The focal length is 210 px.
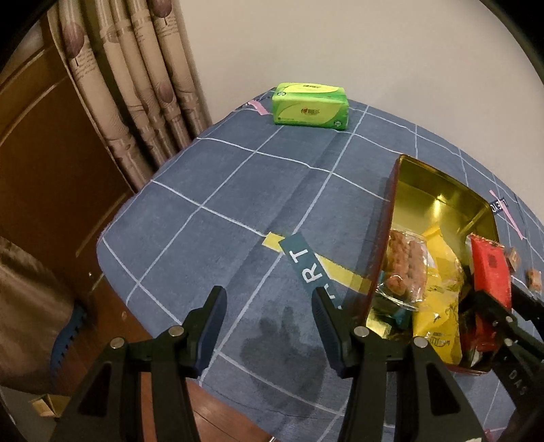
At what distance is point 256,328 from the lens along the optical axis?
0.572 feet

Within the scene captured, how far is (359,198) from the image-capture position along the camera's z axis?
0.799 feet

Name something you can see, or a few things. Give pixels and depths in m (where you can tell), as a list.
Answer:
- red packet [489, 272]
- tin [425, 190]: 0.237 m
- green tissue pack [309, 110]: 0.309 m

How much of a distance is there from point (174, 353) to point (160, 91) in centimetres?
77.6

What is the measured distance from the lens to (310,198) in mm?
246

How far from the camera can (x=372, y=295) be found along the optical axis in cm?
13.7

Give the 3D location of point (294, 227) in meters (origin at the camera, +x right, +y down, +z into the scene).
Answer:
(0.028, -0.008, 0.226)

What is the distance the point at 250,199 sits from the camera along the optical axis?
25.6 cm

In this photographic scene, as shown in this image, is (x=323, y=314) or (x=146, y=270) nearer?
(x=323, y=314)

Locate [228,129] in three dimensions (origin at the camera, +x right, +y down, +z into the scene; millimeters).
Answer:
(-75, -201, 356)

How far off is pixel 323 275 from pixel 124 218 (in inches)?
11.33

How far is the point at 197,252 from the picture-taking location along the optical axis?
8.79 inches

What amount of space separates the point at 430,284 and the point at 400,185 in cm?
15.5

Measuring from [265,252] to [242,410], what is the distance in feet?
0.525

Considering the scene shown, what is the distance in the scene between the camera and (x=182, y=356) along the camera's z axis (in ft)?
0.210

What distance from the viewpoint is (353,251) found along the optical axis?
0.208m

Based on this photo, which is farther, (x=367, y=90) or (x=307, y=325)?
(x=367, y=90)

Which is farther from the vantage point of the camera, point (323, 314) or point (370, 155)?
point (370, 155)
